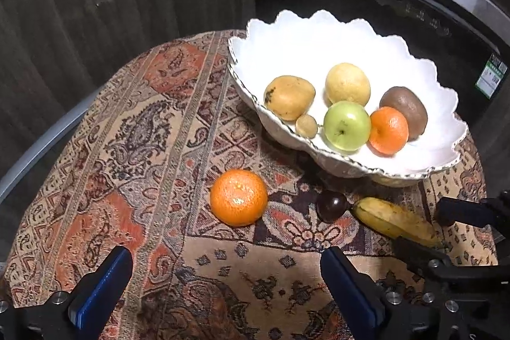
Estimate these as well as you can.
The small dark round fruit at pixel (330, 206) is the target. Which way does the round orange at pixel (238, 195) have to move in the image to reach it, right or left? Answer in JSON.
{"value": "right"}
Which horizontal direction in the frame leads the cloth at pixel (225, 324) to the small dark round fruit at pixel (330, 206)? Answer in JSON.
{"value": "right"}
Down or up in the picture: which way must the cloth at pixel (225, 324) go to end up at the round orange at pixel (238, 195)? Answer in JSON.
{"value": "up"}
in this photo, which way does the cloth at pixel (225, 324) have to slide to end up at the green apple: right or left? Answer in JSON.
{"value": "right"}
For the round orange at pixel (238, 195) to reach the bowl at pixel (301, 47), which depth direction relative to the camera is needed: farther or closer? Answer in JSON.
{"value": "farther"}
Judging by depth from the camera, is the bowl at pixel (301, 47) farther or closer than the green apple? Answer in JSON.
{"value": "farther"}
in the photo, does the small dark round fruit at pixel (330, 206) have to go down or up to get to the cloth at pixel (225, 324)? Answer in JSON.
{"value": "down"}
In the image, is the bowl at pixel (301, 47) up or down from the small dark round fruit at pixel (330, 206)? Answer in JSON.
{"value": "up"}
